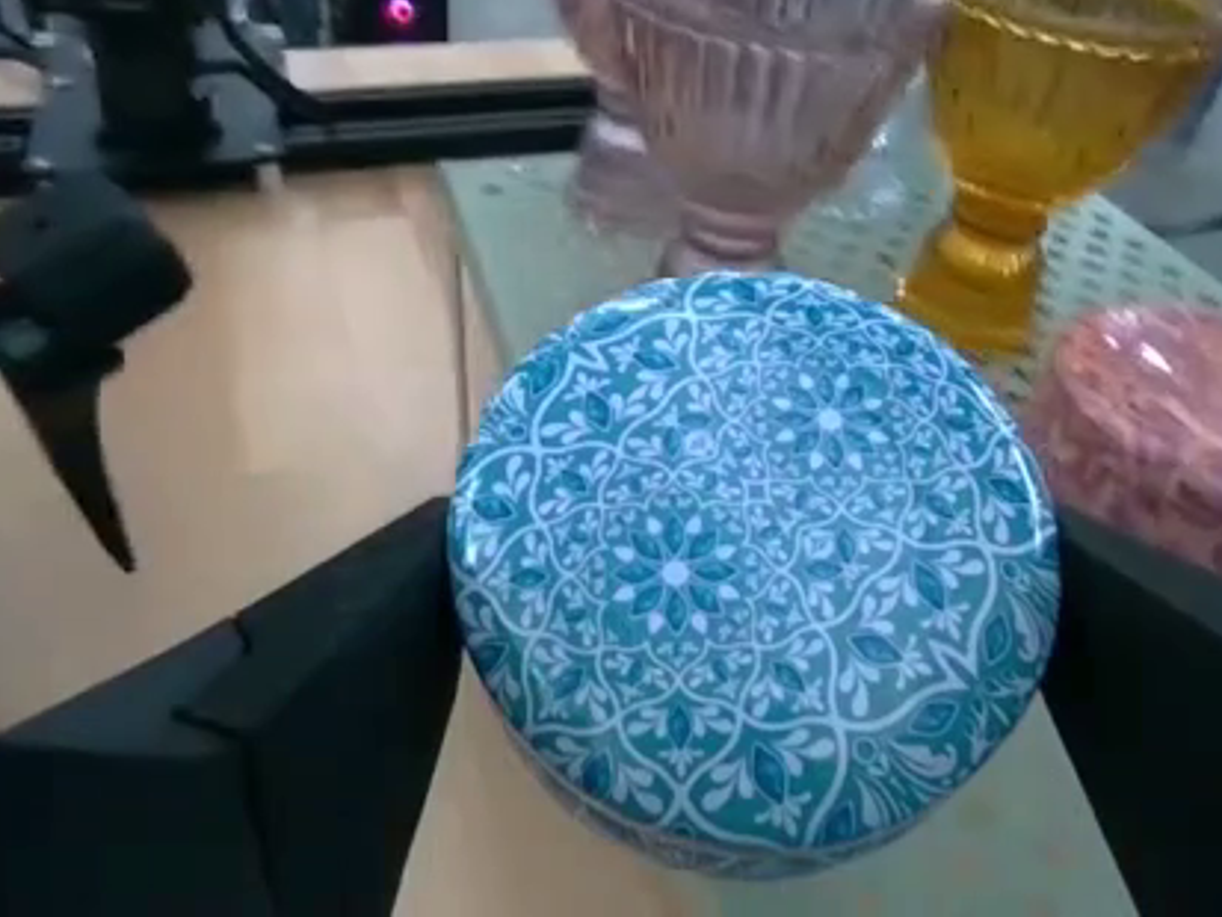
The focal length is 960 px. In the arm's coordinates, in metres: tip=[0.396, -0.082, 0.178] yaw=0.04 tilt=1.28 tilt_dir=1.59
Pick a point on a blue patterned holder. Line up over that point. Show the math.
Blue patterned holder: pixel (753, 548)
Going straight down, the gripper lands at: (756, 544)
Offset right in the image ≈ -0.004 m
Offset up in the image ≈ -0.014 m
Image right, in the arm's axes = (cos(yaw), sin(yaw)) = (cos(0.04), sin(0.04)) = (0.999, 0.040)
Image up, in the arm's axes = (-sin(yaw), cos(yaw)) = (-0.040, 0.999)
Move = offset right × image right + offset up × image up = -0.004 × (0.999, 0.040) + (-0.014) × (-0.040, 0.999) = (-0.003, -0.014) m
Goal = tip + move = (0.396, -0.082) + (-0.003, -0.014) = (0.393, -0.096) m
Distance to move = √((-0.003)² + (-0.014)²) = 0.014 m
Lined up before moving (within 0.02 m)? 0.014 < 0.02, so yes
